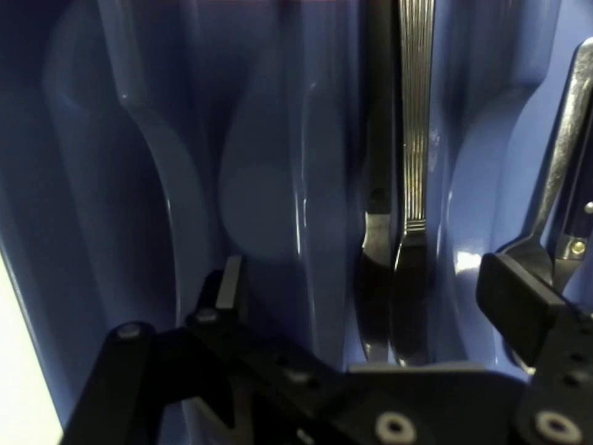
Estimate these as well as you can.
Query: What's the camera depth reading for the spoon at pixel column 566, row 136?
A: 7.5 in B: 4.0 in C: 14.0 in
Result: A
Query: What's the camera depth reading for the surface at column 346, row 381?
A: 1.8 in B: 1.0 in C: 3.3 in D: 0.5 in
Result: C
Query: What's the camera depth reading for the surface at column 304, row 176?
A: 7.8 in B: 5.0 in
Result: A
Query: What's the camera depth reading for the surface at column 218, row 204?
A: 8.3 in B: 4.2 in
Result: A
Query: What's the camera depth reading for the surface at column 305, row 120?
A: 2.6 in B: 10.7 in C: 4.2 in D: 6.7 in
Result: D
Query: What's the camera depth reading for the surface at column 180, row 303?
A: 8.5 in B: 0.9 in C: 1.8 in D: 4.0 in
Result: A
